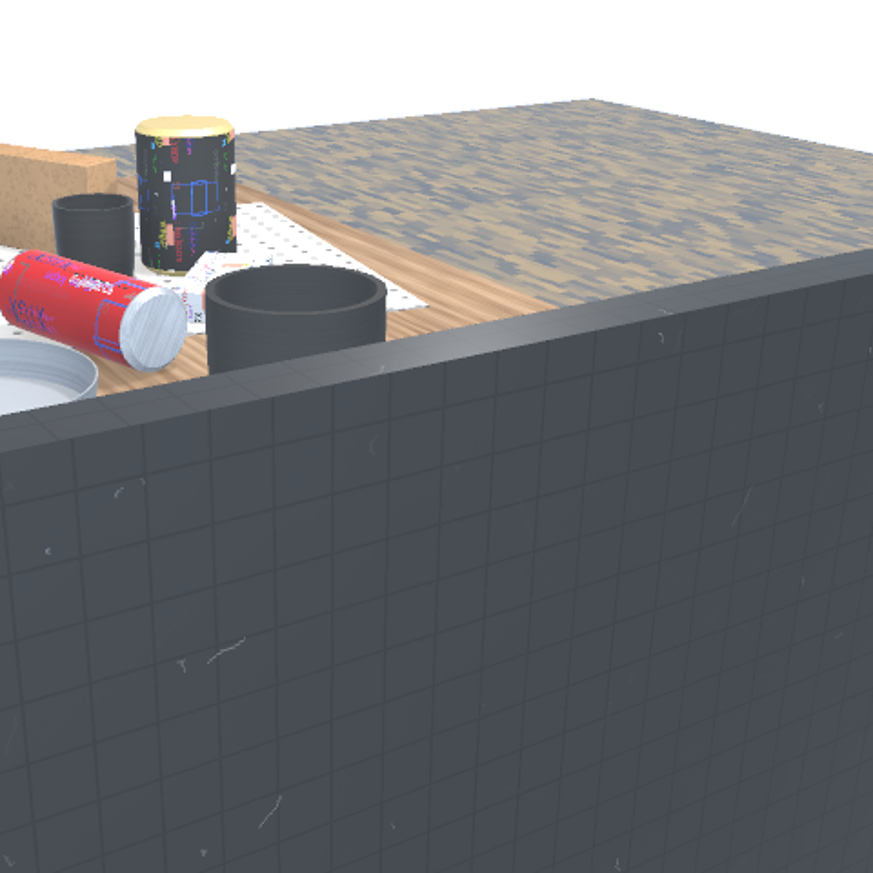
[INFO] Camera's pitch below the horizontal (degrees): 22
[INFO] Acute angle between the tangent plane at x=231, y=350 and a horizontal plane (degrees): 89
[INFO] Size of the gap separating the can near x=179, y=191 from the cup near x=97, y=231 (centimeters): 0.7
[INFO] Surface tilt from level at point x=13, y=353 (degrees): 81
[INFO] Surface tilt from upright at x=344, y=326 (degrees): 0
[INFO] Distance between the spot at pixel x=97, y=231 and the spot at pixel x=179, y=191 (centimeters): 6.7
